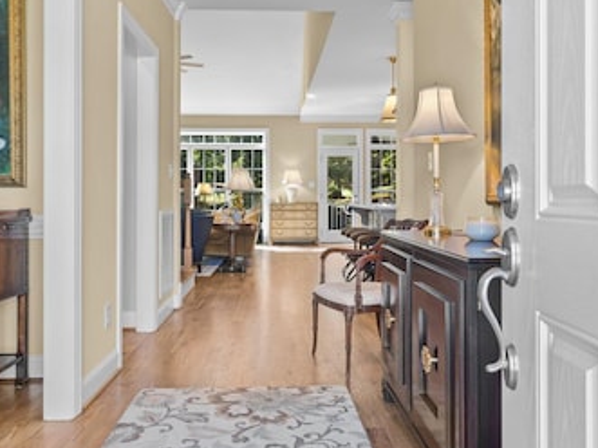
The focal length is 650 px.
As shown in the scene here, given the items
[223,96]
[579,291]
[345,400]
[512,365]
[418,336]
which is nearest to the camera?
[579,291]

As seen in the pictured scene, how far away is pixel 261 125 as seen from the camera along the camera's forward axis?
12.7m

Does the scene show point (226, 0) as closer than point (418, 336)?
No

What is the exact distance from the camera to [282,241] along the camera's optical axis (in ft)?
41.7

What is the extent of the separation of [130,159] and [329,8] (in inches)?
83.2

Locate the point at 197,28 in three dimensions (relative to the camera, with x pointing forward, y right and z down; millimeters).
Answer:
(7715, -1216, -2361)

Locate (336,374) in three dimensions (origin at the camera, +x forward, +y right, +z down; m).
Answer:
(3.53, 0.20, 0.80)

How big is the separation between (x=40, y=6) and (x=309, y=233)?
9.58 metres

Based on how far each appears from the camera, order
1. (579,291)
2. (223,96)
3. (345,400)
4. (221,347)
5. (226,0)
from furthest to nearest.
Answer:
1. (223,96)
2. (226,0)
3. (221,347)
4. (345,400)
5. (579,291)

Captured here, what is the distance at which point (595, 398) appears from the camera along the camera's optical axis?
0.79m

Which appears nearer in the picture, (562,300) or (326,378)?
(562,300)

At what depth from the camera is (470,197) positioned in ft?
10.6

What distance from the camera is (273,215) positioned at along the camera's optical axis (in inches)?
496

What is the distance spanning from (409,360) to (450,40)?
1.88 meters

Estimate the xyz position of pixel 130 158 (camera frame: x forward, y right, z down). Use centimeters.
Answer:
(469, -121, -48)

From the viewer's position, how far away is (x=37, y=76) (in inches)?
132

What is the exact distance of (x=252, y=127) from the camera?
12695 mm

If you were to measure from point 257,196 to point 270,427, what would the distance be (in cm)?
1018

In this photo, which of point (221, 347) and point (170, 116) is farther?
point (170, 116)

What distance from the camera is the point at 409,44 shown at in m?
5.05

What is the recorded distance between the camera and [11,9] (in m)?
3.32

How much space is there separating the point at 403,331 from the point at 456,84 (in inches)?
59.9

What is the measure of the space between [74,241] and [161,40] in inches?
98.5
